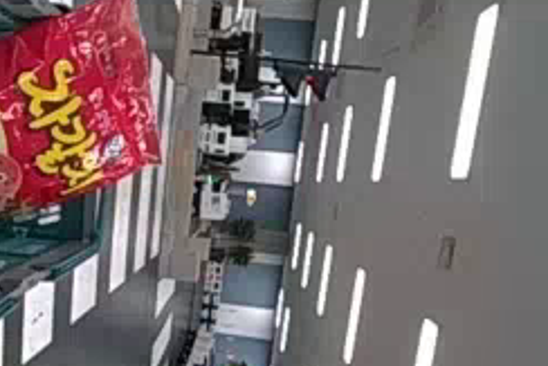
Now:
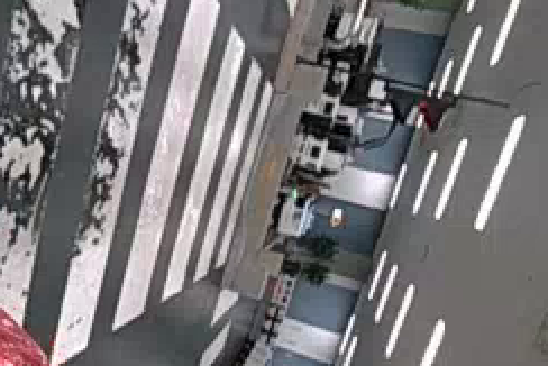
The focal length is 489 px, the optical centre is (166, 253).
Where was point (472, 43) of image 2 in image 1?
[339, 21]
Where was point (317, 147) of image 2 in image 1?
[222, 133]
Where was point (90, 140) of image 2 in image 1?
hidden
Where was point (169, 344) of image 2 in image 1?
[122, 336]
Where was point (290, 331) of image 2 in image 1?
[227, 315]
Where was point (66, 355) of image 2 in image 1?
[35, 349]
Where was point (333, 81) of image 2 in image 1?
[226, 70]
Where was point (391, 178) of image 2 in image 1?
[292, 156]
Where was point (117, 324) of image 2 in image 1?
[74, 317]
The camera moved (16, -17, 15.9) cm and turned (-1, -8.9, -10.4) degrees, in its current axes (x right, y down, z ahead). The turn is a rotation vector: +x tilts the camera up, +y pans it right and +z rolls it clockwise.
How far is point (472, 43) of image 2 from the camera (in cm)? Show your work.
Match in image 1: (339, 21)
Lens distortion: small
Corrected for the turn = (339, 21) rotated by (1, 8.9, 10.4) degrees = (477, 37)
Shift in y = 37 - 43 = -6 px, too small to triangulate
Estimated depth: about 894.6 cm
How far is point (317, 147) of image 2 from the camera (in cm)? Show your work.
Match in image 1: (222, 133)
Lens distortion: small
Corrected for the turn = (222, 133) rotated by (1, 8.9, 10.4) degrees = (324, 139)
Shift in y = 139 - 147 = -8 px, too small to triangulate
Estimated depth: about 851.7 cm
